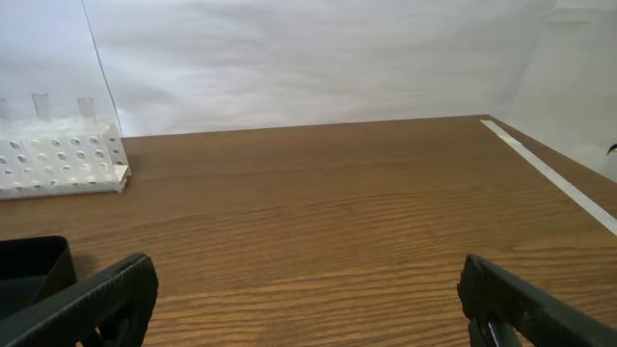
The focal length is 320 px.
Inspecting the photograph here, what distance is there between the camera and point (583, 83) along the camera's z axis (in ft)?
2.37

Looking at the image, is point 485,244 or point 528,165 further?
point 528,165

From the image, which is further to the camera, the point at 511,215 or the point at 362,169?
the point at 362,169

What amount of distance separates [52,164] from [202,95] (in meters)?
0.26

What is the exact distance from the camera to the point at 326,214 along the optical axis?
40.3 centimetres

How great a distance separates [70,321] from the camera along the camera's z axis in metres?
0.07

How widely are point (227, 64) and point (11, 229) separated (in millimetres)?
381

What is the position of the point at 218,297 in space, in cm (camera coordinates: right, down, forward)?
(-8.5, 11.3, 29.4)

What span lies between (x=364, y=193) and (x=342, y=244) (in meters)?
0.11

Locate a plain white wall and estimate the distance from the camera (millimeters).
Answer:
[308, 58], 575 millimeters

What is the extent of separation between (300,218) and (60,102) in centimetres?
47.2

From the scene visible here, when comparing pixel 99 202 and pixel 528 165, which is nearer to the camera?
pixel 99 202

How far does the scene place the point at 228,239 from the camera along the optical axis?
36.2cm

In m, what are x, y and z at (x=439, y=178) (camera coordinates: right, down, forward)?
(0.201, 0.003, 0.485)

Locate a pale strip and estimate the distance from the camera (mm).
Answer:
(549,173), 503 mm

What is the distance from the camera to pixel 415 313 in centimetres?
28.4

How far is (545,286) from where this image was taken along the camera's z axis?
0.31 meters

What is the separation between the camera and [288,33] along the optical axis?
0.55 metres

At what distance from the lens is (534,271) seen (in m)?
0.33
